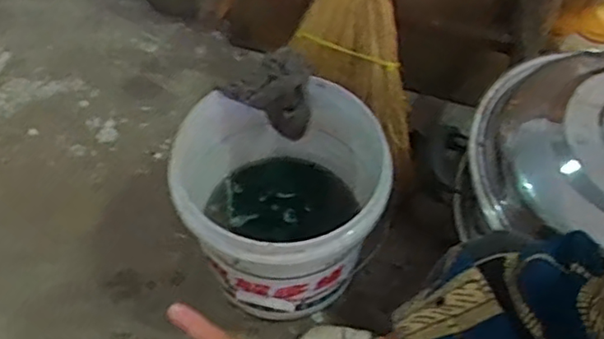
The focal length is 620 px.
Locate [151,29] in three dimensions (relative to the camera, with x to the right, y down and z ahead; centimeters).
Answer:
(-29.0, -26.9, 118.7)

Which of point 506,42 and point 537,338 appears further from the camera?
point 506,42

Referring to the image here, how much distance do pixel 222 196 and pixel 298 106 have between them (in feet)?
0.61

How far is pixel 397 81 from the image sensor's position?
3.227ft

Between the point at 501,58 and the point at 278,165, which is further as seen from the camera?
the point at 501,58

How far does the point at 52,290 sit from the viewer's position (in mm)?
878

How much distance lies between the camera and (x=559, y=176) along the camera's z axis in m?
0.73

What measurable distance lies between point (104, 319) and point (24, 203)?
0.773 feet

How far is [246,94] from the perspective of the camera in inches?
31.25

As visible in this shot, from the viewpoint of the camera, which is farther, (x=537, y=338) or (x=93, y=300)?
(x=93, y=300)

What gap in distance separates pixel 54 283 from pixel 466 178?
61.2cm

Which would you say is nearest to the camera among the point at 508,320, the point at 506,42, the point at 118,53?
the point at 508,320

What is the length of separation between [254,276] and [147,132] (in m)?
0.42

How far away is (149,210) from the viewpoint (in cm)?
96.0

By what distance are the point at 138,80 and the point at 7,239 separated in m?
0.37

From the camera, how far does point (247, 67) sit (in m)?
1.12

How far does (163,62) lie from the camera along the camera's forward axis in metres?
1.13

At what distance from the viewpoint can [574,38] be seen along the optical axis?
1.13 metres

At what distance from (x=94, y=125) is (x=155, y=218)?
22.8 centimetres

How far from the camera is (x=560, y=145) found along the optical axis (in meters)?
0.78

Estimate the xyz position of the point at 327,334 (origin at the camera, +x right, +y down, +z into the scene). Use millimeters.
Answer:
(34, 222, 832)

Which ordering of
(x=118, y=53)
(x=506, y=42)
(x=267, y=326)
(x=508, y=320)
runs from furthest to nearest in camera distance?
(x=118, y=53)
(x=506, y=42)
(x=267, y=326)
(x=508, y=320)

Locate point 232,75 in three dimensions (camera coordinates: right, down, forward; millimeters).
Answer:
(-129, -175, 1150)
